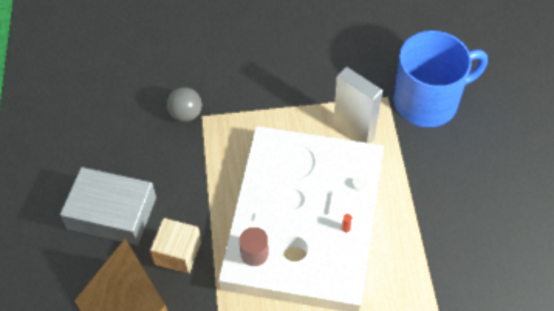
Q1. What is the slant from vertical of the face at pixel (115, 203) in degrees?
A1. 90 degrees

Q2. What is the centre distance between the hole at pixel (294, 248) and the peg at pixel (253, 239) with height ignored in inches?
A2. 1.6 in

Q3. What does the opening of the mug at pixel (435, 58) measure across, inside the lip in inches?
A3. 3.0 in

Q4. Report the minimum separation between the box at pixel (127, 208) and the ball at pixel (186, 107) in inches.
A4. 3.7 in

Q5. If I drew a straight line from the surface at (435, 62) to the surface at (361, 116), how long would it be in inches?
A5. 5.4 in

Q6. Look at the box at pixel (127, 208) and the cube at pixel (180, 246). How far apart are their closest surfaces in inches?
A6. 1.0 in

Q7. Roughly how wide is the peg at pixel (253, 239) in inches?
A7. 1.2 in

